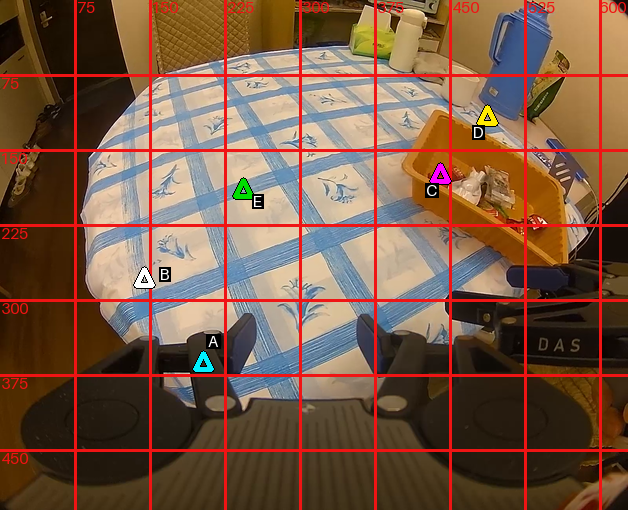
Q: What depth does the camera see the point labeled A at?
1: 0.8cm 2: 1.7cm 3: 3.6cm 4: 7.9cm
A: 4
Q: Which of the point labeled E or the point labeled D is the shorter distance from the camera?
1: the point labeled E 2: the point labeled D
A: 1
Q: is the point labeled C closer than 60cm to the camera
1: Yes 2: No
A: 1
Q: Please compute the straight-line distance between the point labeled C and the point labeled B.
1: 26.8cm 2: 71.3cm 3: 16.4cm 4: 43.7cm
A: 4
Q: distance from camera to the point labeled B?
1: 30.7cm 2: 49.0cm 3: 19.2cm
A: 1
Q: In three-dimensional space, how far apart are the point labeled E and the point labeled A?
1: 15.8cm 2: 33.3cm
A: 2
